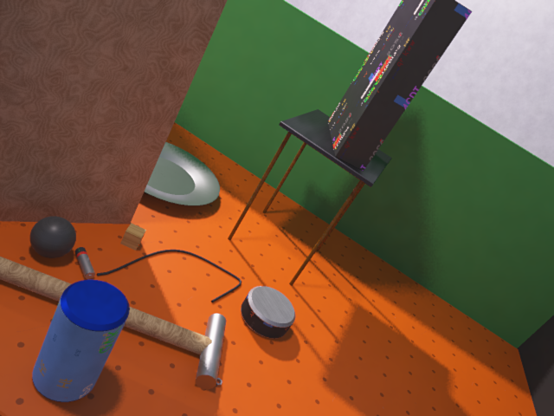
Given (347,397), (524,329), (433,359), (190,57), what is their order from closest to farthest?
(190,57) → (347,397) → (433,359) → (524,329)

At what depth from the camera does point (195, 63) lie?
636mm

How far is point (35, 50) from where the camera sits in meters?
0.52

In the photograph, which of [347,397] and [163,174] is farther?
[163,174]

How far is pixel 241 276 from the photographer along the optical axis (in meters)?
0.80

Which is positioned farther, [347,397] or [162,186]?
[162,186]

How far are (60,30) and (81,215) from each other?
28.7 cm

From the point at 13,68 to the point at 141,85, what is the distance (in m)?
0.15

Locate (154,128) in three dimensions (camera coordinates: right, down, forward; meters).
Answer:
(-0.179, -0.116, 0.670)

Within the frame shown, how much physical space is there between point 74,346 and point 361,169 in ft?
1.62

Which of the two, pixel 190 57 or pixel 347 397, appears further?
pixel 347 397

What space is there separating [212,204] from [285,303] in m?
0.30

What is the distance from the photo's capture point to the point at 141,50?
0.58 metres

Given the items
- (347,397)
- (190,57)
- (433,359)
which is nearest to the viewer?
(190,57)

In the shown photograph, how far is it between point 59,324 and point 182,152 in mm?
649

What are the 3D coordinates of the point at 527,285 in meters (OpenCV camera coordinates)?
(0.578, 0.179, 1.055)

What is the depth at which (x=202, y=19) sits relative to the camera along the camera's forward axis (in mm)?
599

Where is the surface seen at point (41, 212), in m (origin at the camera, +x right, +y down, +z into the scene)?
(-0.341, 0.007, 0.663)

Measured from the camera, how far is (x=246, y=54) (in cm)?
108.1

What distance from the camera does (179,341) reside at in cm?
59.8

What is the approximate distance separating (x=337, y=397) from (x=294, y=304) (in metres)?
0.18

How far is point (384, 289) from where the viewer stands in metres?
1.02

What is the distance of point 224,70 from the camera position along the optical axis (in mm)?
1110
